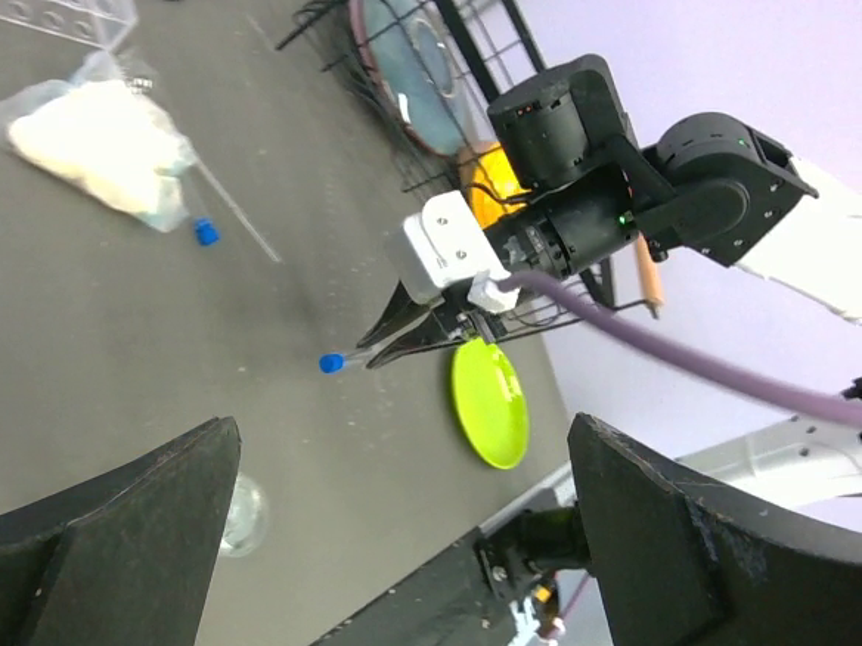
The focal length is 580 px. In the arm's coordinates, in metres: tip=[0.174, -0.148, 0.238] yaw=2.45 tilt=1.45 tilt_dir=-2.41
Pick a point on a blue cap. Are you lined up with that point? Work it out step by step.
Blue cap: pixel (207, 235)
Going straight down, the gripper lands at: (44, 538)
Error right in the picture ≈ 0.043 m
Error up in the picture ≈ 0.212 m
Picture right, in the arm's axes = (cos(yaw), sin(yaw)) = (cos(2.45), sin(2.45)) = (-0.770, 0.638)
Picture up, in the arm's axes = (-sin(yaw), cos(yaw)) = (-0.638, -0.770)
Move = error right · picture right + error up · picture up = 0.043 · (-0.770, 0.638) + 0.212 · (-0.638, -0.770) = (-0.168, -0.136) m
New position = tip + move = (0.174, -0.148) + (-0.168, -0.136) = (0.006, -0.284) m
Length of the move = √((-0.168)² + (-0.136)²) = 0.216 m
Lined up (within 0.02 m)? 0.216 ≥ 0.02, so no
